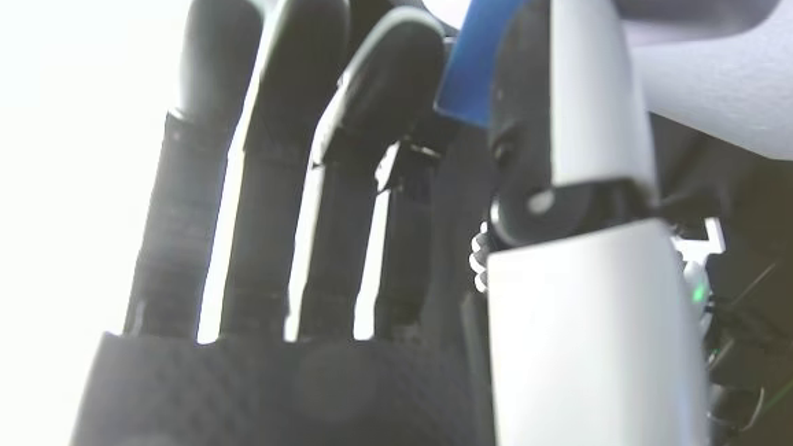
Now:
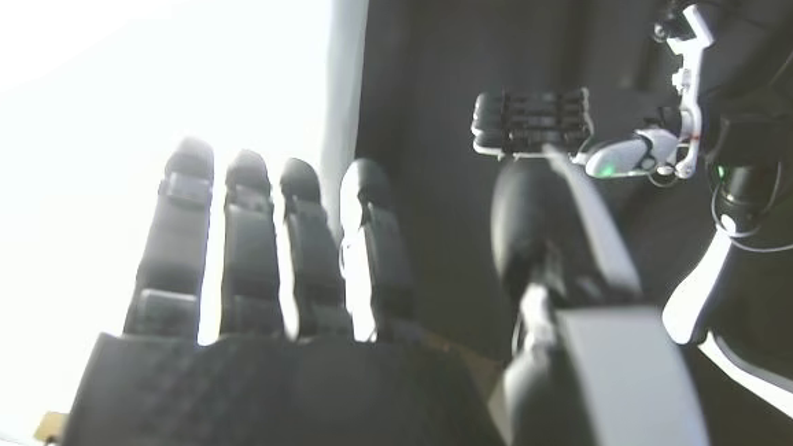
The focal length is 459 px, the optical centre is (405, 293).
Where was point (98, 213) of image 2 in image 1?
out of view
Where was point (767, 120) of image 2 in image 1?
[754, 348]
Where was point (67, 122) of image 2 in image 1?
out of view
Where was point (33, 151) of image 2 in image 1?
out of view
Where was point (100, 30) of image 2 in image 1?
out of view
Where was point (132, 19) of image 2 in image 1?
out of view
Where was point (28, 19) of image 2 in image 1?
out of view
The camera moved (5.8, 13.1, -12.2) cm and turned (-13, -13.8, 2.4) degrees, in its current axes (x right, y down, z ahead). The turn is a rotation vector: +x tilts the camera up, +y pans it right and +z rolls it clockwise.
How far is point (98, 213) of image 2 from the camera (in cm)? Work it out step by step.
Same point in image 1: out of view, so can't triangulate
Depth ≈ 53.8 cm
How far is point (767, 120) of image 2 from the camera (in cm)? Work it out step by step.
Same point in image 1: (754, 348)
Lens distortion: too large to triangulate
Depth ≈ 46.9 cm
